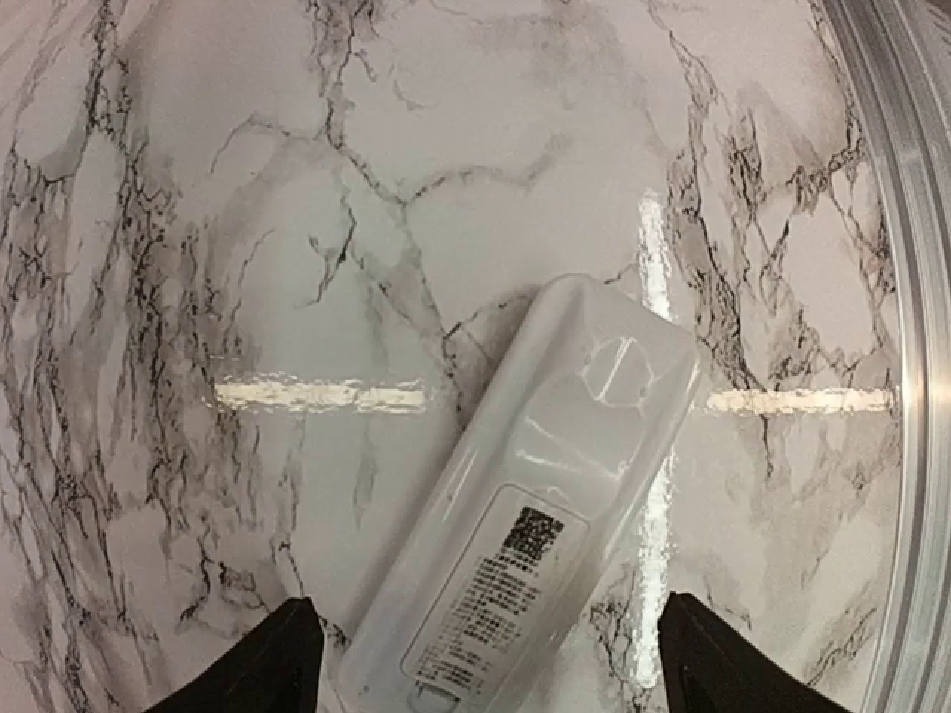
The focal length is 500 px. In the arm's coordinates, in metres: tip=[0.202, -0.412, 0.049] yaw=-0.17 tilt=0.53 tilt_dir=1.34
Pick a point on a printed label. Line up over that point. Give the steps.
Printed label: at (516, 560)
Where the gripper would land: (487, 600)
Gap right in the picture ~ 0.006 m
Gap up in the picture ~ 0.010 m
Picture right, in the arm's axes = (cos(yaw), sin(yaw)) = (cos(-0.17), sin(-0.17)) = (0.986, -0.169)
Picture up, in the arm's axes = (-sin(yaw), cos(yaw)) = (0.169, 0.986)
Move = gap right * picture right + gap up * picture up = 0.006 * (0.986, -0.169) + 0.010 * (0.169, 0.986) = (0.008, 0.009) m
Goal = tip + move = (0.202, -0.412) + (0.008, 0.009) = (0.210, -0.403) m
Length of the move = sqrt(0.008**2 + 0.009**2) = 0.012 m
Lined up before the move (within 0.02 m)? 0.012 < 0.02, so yes
